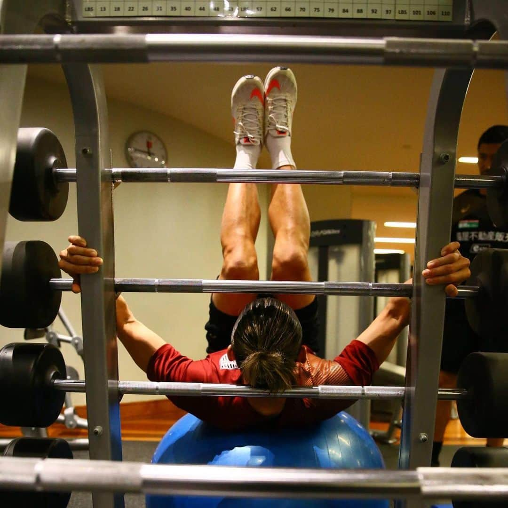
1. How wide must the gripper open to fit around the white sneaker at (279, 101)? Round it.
Best guess: 0.1 m.
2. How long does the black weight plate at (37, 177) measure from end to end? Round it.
That's around 0.2 m.
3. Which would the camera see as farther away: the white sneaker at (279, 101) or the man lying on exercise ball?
The white sneaker is further away.
